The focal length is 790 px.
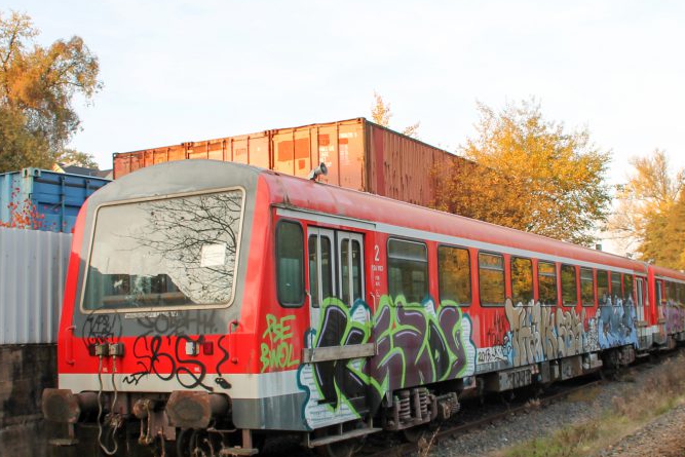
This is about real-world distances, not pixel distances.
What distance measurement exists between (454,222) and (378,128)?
8.17 metres

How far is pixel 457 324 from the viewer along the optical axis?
10282mm

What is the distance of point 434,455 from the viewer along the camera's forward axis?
31.1 ft

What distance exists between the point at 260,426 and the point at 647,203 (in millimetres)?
61504

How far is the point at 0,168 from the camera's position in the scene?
36591mm

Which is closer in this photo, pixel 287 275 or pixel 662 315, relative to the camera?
pixel 287 275

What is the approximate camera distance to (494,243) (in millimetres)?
11612

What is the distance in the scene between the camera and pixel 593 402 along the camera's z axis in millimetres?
14220

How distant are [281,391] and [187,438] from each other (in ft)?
4.20

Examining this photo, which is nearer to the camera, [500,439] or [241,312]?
[241,312]

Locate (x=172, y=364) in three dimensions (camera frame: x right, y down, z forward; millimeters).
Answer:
(-1520, 1213, 7131)

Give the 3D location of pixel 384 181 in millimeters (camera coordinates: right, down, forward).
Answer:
(1010, -1123, 18786)

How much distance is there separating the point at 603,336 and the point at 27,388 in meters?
12.1

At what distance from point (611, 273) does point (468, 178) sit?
21.1 feet

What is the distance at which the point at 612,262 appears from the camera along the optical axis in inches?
698

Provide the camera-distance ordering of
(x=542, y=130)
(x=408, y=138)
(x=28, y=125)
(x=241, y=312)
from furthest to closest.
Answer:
(x=28, y=125), (x=542, y=130), (x=408, y=138), (x=241, y=312)

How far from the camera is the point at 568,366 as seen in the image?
48.4 feet

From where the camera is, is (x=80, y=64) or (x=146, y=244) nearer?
(x=146, y=244)

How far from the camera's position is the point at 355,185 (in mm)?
17755

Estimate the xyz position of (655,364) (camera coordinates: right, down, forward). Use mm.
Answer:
(8821, 3817, 21795)

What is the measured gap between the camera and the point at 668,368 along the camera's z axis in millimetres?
19314

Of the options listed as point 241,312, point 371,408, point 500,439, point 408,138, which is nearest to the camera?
point 241,312

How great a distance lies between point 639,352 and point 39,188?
1533 centimetres
